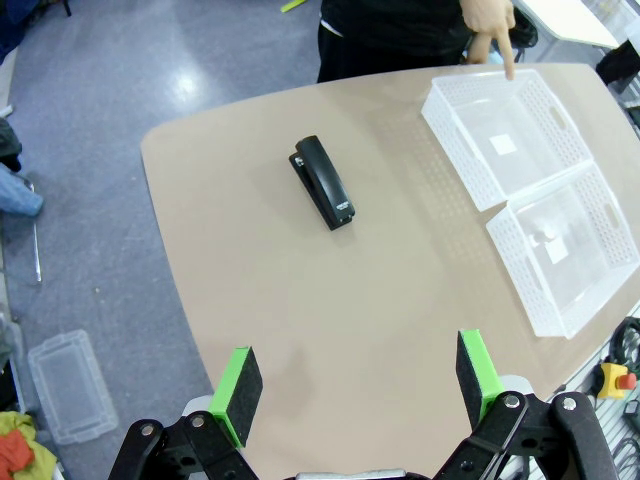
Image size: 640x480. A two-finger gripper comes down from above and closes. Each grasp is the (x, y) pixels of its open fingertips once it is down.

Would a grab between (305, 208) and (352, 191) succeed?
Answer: Yes

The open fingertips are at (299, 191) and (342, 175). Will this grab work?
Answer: Yes

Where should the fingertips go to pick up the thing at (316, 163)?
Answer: [[296, 192], [344, 172]]

